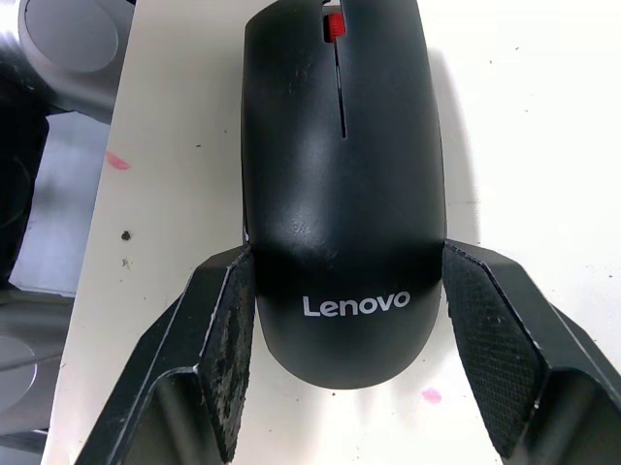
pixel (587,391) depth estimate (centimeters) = 5.4
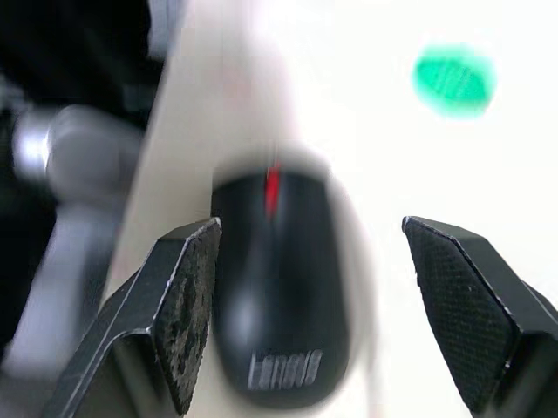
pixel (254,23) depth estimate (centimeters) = 21.8
